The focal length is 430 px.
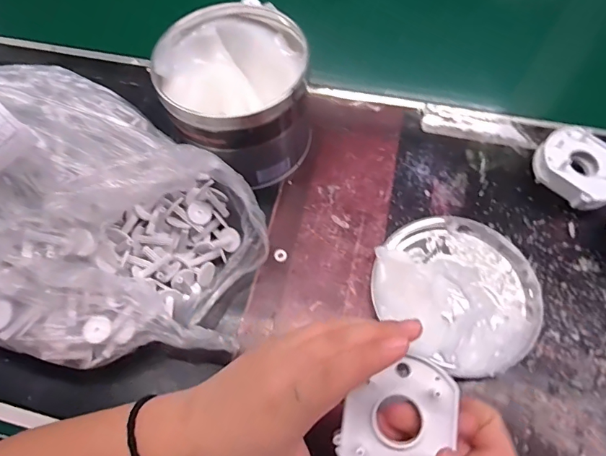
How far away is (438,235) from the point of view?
0.38 meters

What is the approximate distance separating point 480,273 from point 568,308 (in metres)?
0.07

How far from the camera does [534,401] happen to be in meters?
0.32

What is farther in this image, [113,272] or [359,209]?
[359,209]

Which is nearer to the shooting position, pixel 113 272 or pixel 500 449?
pixel 500 449

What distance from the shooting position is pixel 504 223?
387mm

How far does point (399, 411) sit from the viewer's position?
9.12 inches

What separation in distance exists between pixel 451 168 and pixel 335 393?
282 millimetres

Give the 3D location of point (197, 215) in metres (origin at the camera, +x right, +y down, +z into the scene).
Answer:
(-0.089, -0.010, 0.362)

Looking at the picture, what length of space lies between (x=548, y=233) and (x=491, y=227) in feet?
0.16

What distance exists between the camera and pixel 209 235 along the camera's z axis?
373 millimetres

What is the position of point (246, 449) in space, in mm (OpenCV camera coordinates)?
(-29, 111, 216)

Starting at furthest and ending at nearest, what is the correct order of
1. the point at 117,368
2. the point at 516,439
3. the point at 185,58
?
the point at 185,58
the point at 117,368
the point at 516,439

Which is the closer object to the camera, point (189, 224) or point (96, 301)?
point (96, 301)

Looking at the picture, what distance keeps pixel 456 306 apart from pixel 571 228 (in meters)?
0.13

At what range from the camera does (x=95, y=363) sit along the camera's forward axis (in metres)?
0.32

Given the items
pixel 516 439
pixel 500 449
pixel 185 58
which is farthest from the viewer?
pixel 185 58

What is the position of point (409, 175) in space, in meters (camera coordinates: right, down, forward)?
(0.100, -0.050, 0.413)

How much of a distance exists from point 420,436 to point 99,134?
0.923 feet

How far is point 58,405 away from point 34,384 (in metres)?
0.03

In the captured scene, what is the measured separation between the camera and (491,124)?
437 millimetres

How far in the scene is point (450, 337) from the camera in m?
0.34

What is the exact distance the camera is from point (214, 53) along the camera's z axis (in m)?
0.39
